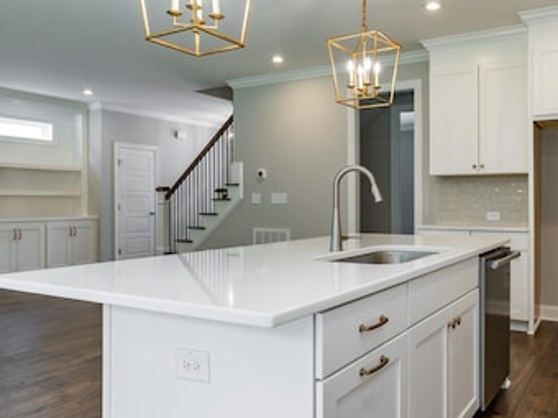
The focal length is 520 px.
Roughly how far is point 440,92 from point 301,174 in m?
2.02

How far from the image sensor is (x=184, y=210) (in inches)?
322

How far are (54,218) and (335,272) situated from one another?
7.04 metres

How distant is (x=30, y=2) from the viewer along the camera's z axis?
4.23 m

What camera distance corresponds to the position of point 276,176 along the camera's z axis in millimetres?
6330

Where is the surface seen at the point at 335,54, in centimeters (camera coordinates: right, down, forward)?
(60, -159, 535)

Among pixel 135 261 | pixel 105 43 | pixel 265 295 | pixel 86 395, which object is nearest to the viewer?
pixel 265 295

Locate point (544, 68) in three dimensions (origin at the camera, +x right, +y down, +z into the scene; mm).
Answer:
(2076, -1108, 3839)

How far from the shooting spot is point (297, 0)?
396cm

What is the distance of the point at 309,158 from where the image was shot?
19.7 feet

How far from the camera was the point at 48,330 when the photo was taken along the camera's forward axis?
4640 mm

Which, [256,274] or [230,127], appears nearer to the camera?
[256,274]

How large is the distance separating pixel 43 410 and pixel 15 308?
3.09 m

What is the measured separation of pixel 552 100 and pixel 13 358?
431cm

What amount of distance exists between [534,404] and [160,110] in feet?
24.5

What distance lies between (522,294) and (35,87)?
655 centimetres

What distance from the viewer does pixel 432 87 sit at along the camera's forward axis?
4.68 meters

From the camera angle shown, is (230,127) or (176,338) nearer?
(176,338)

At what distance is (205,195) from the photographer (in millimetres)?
7994

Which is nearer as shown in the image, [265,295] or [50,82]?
[265,295]

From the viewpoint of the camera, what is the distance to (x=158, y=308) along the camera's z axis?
4.15 feet

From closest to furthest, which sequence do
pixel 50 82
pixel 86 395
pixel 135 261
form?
pixel 135 261, pixel 86 395, pixel 50 82

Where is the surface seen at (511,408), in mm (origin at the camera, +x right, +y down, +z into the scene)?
(1216, 1049, 2599)
